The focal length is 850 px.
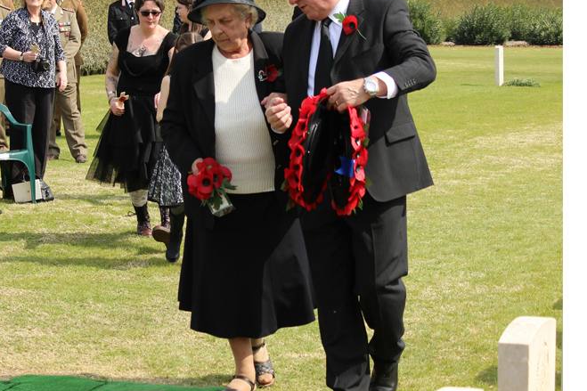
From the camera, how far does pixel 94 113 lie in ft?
57.6

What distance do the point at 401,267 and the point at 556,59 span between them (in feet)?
118

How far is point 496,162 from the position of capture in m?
12.4

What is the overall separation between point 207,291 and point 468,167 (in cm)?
833

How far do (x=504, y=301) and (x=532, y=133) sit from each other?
9.84 metres

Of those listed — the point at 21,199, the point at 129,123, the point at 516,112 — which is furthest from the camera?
the point at 516,112

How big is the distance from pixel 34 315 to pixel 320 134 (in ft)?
9.83

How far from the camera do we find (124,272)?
688 cm

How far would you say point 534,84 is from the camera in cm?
2441

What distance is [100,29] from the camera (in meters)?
27.6

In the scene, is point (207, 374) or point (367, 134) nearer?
point (367, 134)

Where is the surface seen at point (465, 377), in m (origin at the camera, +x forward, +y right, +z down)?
(4.58, 0.91, 0.96)

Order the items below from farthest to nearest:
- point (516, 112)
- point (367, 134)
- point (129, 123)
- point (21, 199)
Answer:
point (516, 112) → point (21, 199) → point (129, 123) → point (367, 134)

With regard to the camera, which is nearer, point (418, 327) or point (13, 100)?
point (418, 327)

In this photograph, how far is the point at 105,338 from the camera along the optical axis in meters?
5.30

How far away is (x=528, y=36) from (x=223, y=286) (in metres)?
47.7

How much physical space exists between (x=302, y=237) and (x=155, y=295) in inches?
87.9

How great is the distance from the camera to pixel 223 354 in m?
5.06

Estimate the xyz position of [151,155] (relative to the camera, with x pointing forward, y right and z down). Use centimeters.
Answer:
(780, -130, -37)

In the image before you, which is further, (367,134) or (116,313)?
(116,313)

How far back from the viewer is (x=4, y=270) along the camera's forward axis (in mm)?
6885

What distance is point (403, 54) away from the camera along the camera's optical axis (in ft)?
12.0

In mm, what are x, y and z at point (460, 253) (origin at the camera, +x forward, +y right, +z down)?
(7439, 1430, 498)
